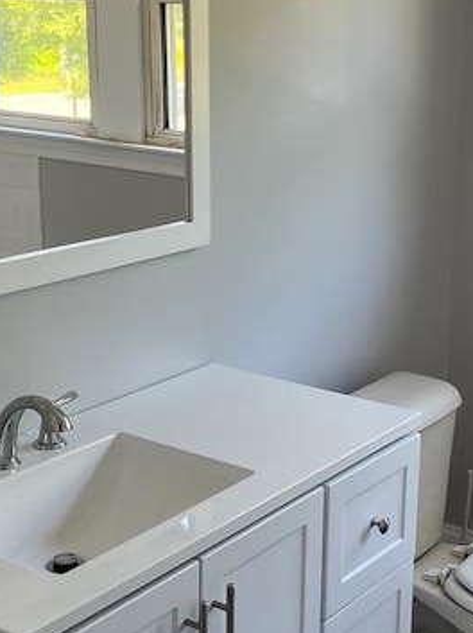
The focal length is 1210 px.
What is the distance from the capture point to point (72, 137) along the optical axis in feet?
6.94

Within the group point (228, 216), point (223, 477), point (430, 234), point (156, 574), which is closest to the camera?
point (156, 574)

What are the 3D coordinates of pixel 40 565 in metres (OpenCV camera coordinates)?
(-0.31, 0.40, 1.96)

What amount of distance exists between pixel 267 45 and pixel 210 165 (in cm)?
29

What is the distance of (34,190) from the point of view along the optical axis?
2060 mm

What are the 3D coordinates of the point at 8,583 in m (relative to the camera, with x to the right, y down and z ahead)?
(-0.30, 0.35, 1.61)

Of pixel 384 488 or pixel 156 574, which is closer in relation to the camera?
pixel 156 574

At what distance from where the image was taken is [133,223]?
2.26 m

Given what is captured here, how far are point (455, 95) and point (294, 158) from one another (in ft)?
2.43

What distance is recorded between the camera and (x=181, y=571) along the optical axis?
5.65ft

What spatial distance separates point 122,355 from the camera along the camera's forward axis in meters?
2.30

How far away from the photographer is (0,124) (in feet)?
6.65

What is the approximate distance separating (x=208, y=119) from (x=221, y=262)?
11.7 inches

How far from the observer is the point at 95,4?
2.11m

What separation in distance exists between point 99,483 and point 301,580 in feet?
1.25

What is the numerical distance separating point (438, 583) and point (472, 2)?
1.49 metres

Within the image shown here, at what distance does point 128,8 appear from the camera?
84.9 inches

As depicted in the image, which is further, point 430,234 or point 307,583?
point 430,234

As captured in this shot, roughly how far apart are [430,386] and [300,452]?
86cm

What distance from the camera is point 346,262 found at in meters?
2.86

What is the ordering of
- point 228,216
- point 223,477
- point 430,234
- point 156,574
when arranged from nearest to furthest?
1. point 156,574
2. point 223,477
3. point 228,216
4. point 430,234

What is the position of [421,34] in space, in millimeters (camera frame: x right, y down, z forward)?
(458, -693, 2976)
